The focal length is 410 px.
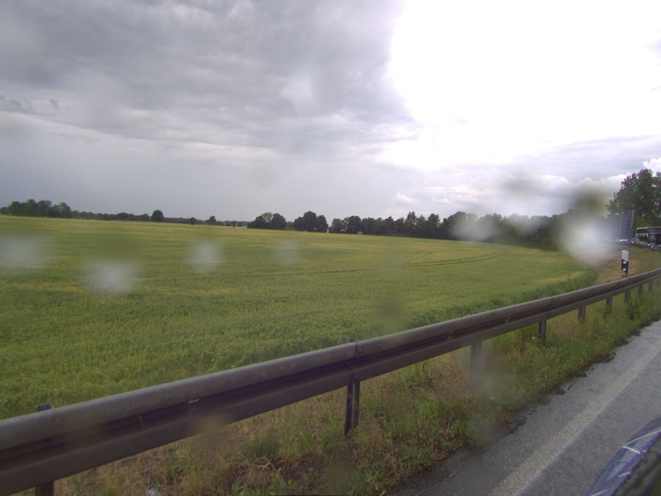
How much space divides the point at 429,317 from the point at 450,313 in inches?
128

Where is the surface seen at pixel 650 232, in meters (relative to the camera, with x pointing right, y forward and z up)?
(59.82, 80.50, 2.76)

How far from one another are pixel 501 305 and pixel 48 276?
18.7m

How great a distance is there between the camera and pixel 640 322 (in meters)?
7.70

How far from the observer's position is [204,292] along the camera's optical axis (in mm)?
15419

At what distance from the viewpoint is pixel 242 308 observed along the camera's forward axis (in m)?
12.9

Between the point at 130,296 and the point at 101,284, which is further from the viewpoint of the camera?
the point at 101,284

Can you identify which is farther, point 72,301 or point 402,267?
point 402,267

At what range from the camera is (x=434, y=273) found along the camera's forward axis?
1175 inches

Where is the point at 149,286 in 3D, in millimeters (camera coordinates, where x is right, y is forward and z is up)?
(-7427, 16440, -1520)

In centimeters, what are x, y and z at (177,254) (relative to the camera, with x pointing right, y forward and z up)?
(-1332, 3486, -54)

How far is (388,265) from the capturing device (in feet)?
116

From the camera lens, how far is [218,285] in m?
18.3

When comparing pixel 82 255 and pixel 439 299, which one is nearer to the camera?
pixel 439 299

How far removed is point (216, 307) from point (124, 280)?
23.7 ft

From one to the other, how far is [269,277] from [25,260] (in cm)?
1547

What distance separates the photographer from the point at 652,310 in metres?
8.97

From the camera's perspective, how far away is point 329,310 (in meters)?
13.0

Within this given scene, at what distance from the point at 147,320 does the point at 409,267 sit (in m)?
26.2

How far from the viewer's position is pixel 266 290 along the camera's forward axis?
1701 cm

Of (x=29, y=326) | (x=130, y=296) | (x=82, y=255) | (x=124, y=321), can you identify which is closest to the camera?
(x=29, y=326)

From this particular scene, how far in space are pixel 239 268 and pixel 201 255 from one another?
36.7 ft

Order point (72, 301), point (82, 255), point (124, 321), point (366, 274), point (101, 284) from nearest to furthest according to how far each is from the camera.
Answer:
1. point (124, 321)
2. point (72, 301)
3. point (101, 284)
4. point (366, 274)
5. point (82, 255)
